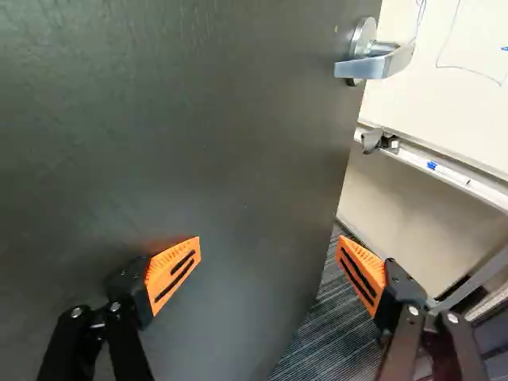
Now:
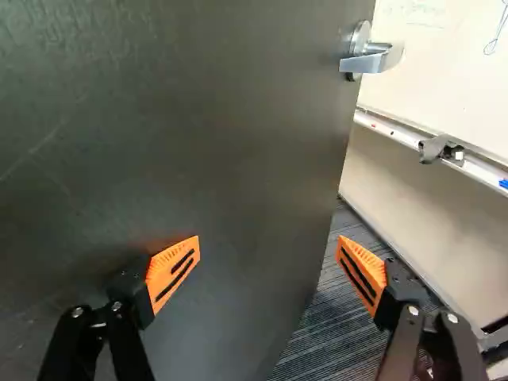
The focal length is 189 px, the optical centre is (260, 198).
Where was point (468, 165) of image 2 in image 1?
[402, 152]
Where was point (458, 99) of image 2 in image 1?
[388, 94]
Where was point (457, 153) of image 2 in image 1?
[393, 142]
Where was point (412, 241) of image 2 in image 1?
[371, 226]
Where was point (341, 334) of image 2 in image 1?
[314, 321]
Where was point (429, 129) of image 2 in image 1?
[369, 123]
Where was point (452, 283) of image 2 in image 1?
[407, 260]
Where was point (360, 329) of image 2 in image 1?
[331, 313]
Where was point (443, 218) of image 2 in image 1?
[393, 202]
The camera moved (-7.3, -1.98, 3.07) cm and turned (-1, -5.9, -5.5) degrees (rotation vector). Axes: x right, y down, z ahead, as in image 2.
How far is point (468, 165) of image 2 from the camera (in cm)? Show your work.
In image 1: (402, 152)
Lens distortion: too large to triangulate
Depth ≈ 59.1 cm
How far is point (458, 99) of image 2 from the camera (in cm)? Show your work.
In image 1: (388, 94)
Lens distortion: too large to triangulate
Depth ≈ 58.6 cm
